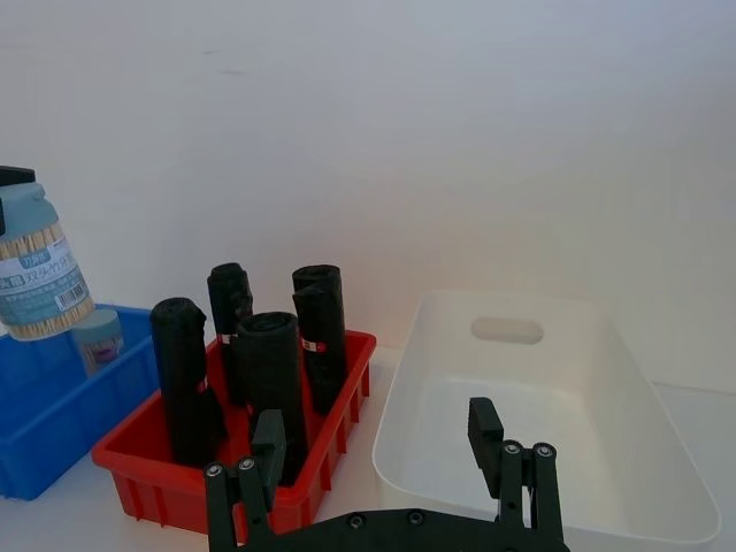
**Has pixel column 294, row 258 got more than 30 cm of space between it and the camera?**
yes

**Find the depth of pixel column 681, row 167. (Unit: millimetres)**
Somewhere near 449 mm.

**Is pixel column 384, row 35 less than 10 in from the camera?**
no

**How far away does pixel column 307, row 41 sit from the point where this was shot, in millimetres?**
Estimated at 507 mm.

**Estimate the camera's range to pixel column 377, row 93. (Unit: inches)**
I'd estimate 19.9 in.

